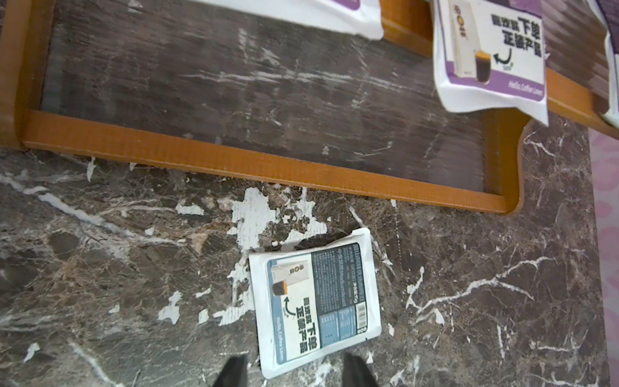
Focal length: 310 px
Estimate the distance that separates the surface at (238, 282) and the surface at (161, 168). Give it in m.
approximately 0.101 metres
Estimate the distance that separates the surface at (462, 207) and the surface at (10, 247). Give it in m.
approximately 0.394 metres
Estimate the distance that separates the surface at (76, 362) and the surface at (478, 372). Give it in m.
approximately 0.403 metres
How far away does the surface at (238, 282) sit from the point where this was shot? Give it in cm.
approximately 24.7 centimetres
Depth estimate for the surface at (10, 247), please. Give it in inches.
approximately 7.2 inches
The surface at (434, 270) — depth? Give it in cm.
approximately 35.7 centimetres
